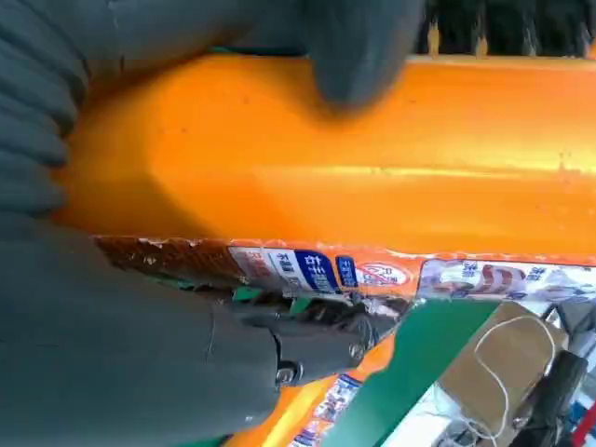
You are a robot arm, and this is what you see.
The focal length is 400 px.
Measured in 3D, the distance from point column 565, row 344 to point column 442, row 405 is 245mm.
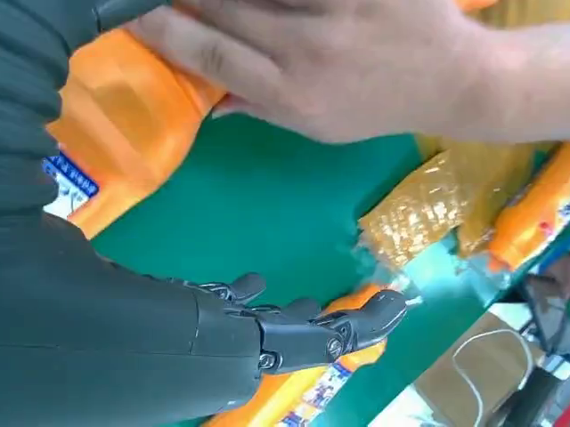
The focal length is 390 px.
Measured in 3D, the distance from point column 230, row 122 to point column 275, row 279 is 165mm.
